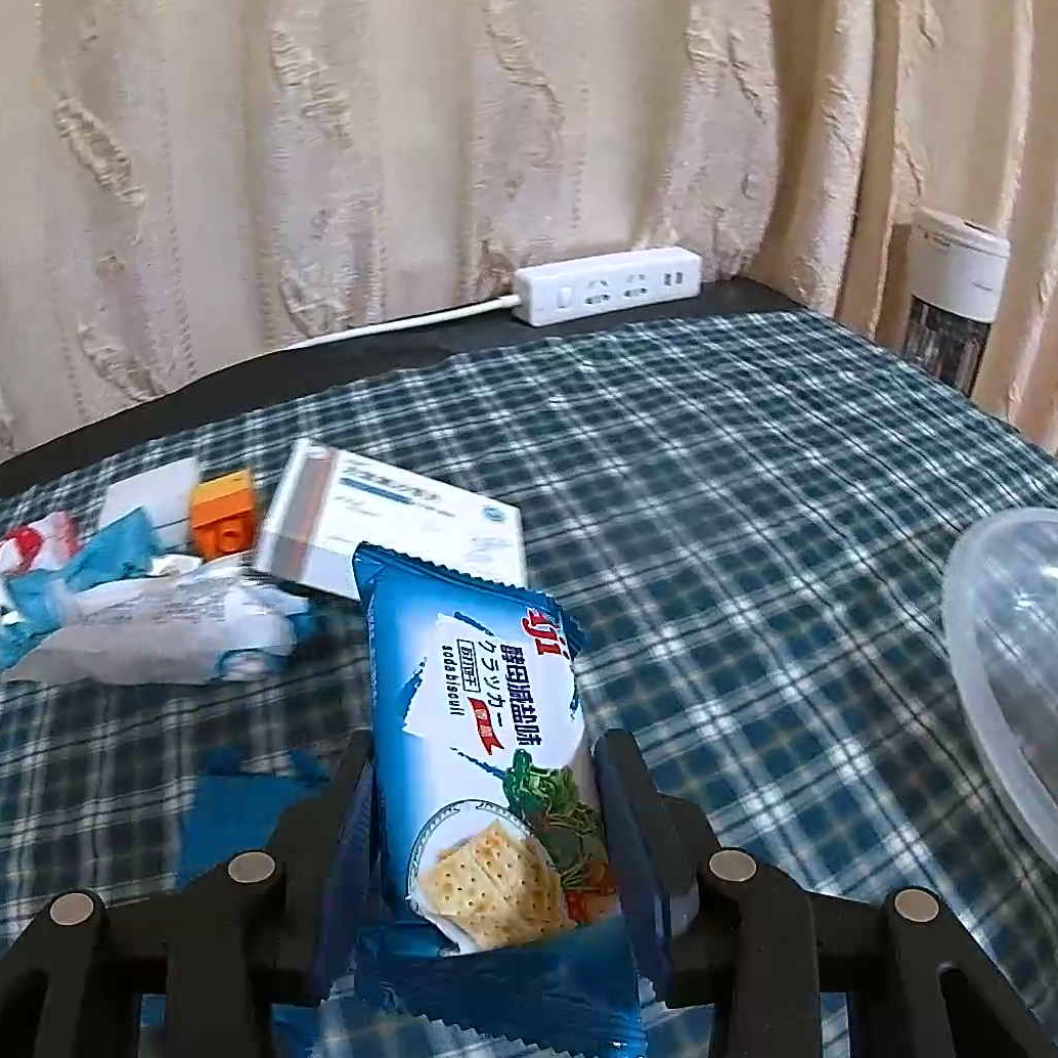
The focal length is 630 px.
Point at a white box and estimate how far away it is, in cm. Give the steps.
Location: (337, 497)
Endpoints: (271, 502), (525, 578)
Span in pixels = sqrt((525 - 271)**2 + (578 - 502)**2) = 265 px
Real span ~ 10.1 cm
Depth = focal length * real span / span in pixels = 630 * 10.1 / 265 = 24.0 cm
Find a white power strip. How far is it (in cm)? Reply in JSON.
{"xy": [564, 290], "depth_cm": 47.6}
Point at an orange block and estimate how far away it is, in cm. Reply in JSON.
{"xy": [223, 507], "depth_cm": 27.7}
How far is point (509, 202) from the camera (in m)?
0.444
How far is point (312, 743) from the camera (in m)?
0.215
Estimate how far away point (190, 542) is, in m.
0.303
